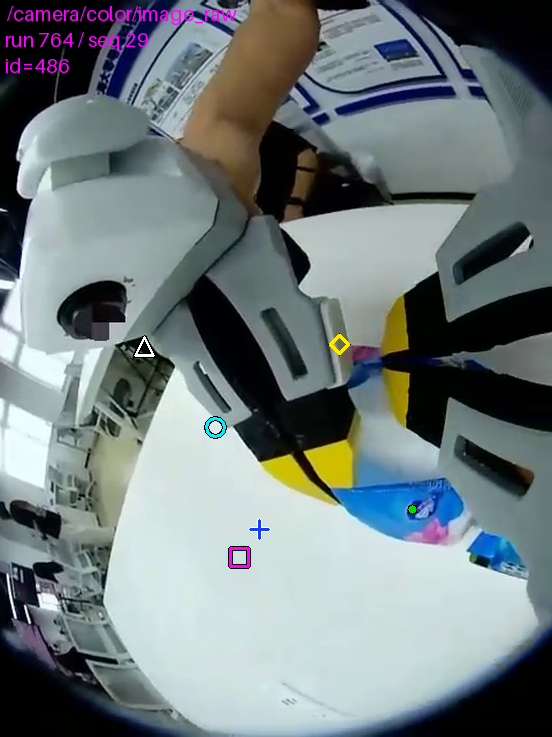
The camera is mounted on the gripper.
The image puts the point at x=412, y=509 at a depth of 8.0 cm.
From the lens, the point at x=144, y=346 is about 63.1 cm away.
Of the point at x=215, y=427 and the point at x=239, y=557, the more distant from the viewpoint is the point at x=215, y=427.
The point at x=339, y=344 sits 7.6 cm from the camera.
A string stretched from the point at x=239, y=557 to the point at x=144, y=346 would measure 61.0 cm.
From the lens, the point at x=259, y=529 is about 18.5 cm away.
